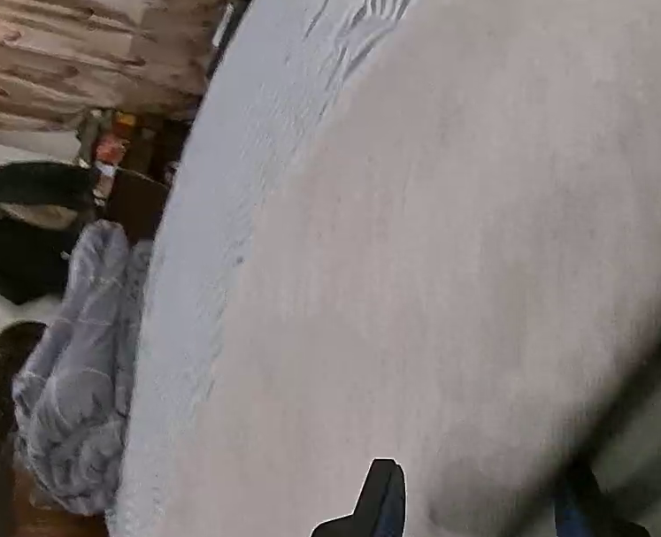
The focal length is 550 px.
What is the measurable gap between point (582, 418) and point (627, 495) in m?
0.017

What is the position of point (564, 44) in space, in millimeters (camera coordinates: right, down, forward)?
(50, -53, 110)

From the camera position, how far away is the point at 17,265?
7.334 feet

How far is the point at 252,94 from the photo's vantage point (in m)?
0.568

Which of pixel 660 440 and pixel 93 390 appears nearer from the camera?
pixel 660 440

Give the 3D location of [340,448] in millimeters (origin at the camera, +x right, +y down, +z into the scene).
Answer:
(2, 51, 151)

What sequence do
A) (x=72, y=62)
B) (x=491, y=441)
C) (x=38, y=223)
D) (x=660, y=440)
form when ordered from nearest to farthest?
(x=660, y=440) < (x=491, y=441) < (x=38, y=223) < (x=72, y=62)

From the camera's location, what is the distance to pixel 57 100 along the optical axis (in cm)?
306.0

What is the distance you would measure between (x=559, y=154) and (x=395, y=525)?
0.273 feet

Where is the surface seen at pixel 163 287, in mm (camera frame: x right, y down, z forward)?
(-276, 25, 863)

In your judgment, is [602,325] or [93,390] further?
[93,390]

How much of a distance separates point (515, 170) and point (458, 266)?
0.085 feet

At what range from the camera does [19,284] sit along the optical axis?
221.5 cm

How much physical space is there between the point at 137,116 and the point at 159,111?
0.484ft

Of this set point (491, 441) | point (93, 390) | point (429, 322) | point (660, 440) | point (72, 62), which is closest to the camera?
point (660, 440)

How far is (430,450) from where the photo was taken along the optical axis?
11.8cm

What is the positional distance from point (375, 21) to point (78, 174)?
2.455 metres

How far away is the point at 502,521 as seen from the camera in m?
0.099

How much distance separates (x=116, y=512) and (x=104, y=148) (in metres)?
2.343

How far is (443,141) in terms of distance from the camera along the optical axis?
0.469 ft

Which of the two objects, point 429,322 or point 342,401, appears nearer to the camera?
point 429,322

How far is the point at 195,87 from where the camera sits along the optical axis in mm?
3236

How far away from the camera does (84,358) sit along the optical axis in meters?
1.210
